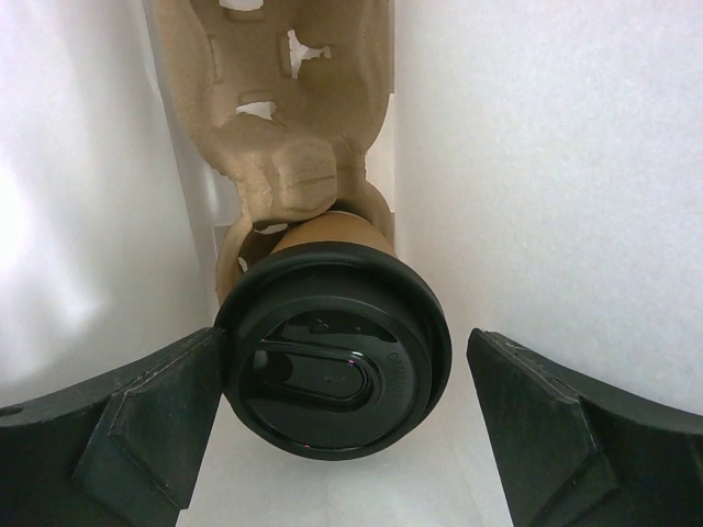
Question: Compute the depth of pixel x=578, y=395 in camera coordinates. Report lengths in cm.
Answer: About 8.4 cm from the camera.

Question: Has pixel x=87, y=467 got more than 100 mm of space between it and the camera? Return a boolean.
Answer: false

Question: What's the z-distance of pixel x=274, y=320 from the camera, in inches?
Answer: About 4.8 in.

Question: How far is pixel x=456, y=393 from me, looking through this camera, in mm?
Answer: It's roughly 215 mm from the lens.

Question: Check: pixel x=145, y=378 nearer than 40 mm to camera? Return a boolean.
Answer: false

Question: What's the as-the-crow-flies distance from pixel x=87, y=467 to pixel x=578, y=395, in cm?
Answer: Estimated: 8.9 cm.

